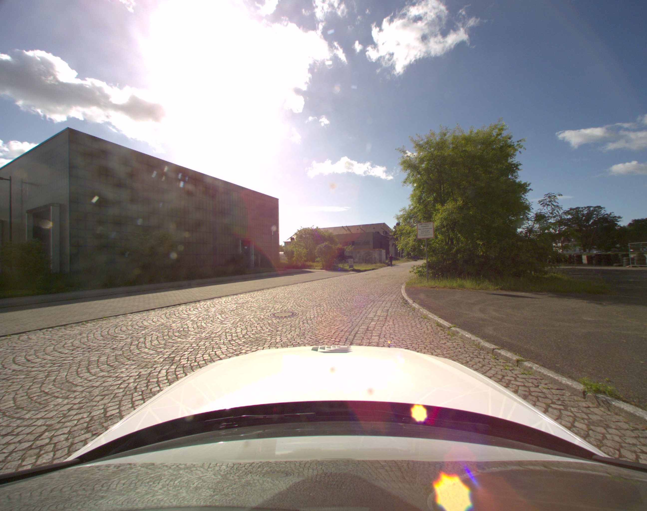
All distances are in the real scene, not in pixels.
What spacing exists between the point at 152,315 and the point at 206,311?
1.30m

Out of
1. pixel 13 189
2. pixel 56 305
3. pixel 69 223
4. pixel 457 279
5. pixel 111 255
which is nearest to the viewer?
pixel 56 305

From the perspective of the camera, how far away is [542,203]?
33.7 feet

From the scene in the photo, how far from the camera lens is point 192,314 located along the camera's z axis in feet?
20.9

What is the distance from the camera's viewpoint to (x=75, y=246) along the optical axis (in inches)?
655

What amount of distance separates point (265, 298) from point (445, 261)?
8715 millimetres

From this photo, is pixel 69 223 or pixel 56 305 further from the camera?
pixel 69 223

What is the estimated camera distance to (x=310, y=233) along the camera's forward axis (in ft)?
140

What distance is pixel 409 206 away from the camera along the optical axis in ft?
50.3

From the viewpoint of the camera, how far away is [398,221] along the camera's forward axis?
17.0 metres

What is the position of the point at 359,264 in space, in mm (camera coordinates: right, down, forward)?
(4846, 1590, 37246)

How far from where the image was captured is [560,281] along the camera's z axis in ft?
33.9

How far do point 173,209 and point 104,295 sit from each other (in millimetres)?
14903

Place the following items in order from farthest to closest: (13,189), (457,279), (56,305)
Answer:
(13,189) → (457,279) → (56,305)

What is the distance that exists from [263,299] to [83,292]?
28.5 ft

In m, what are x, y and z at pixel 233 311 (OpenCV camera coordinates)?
(-2.66, 1.60, 6.82)

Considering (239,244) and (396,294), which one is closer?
(396,294)

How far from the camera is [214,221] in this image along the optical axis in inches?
1049

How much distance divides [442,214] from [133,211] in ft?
75.3

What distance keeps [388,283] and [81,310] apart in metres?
12.0

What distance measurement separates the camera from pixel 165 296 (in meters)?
9.51

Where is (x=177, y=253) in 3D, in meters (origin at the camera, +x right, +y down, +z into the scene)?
(-14.25, -0.02, 22.94)

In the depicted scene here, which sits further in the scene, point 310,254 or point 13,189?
point 310,254
